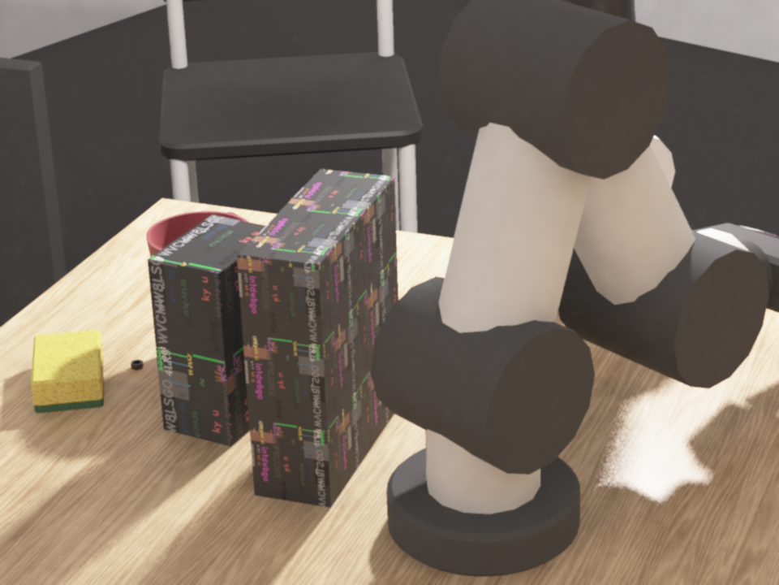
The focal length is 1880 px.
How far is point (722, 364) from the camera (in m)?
1.361
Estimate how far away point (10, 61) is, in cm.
295.1
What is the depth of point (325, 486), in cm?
137.7
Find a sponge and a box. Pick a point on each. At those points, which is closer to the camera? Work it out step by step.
Sponge: pixel (67, 371), depth ≈ 152.6 cm
Box: pixel (317, 333), depth ≈ 132.1 cm
Depths: 132.1 < 152.6
Closer to the camera: box
